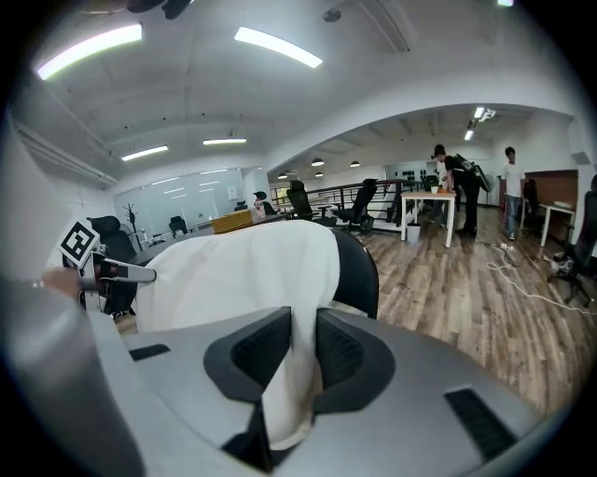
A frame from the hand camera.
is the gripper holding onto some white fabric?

Yes, it is

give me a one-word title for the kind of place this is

Office

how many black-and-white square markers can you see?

Just one

Could you estimate how far point (341, 240) is from the camera?

0.33 m

